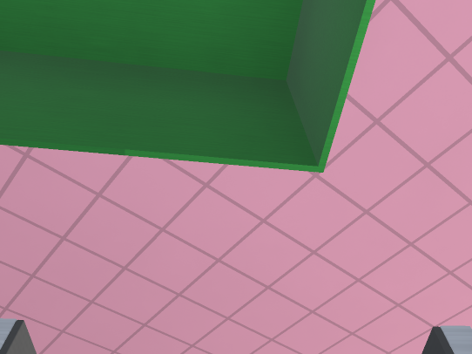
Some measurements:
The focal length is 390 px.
How far apart are the fingertips and the spot at pixel [422, 341] (inches)? about 9.9 inches
Estimate the distance from the camera to the spot at pixel [70, 159]. Use inches. about 7.6 inches
How far is the spot at pixel [404, 263] in front of your fingers, counting only the direction they point (inches)? about 4.5 inches
L/R offset to the spot at pixel [404, 263] from the tips (inches)? right by 4.2 inches
If you want to line up with the spot at pixel [70, 159], is it a left or a right move? left
